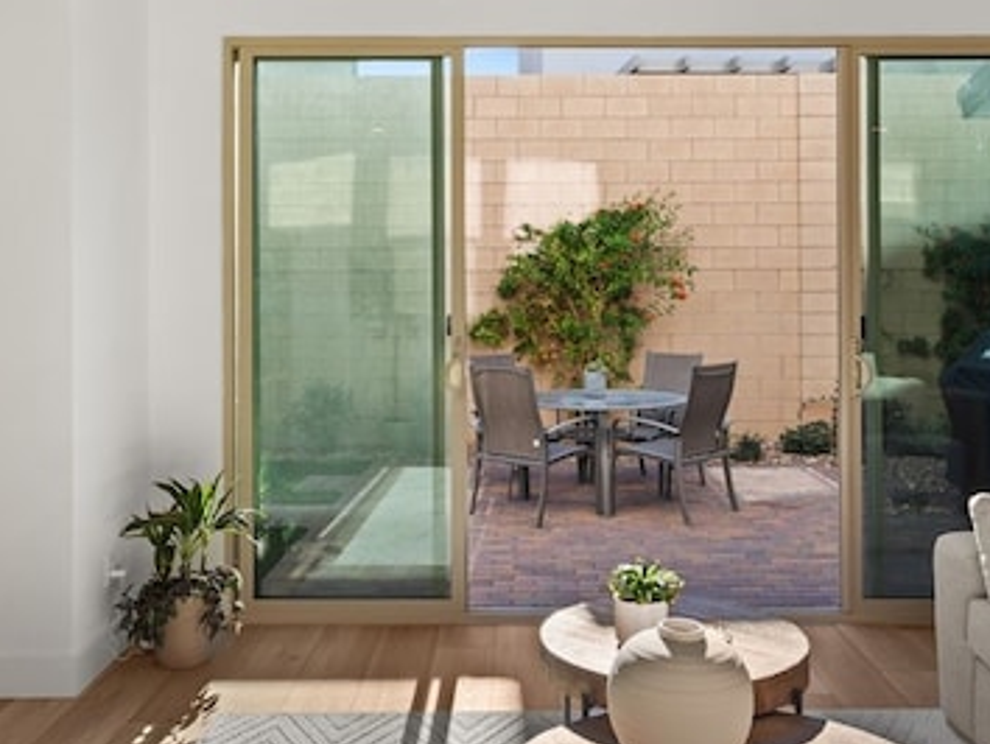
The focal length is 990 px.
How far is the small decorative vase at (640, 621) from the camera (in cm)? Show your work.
Edge pixels: (613, 613), (669, 613)
True span ≈ 13.8 cm
Span in the image = 669 - 613 = 56 px
Depth = focal length · true span / span in the image = 990 · 13.8 / 56 = 244.0 cm
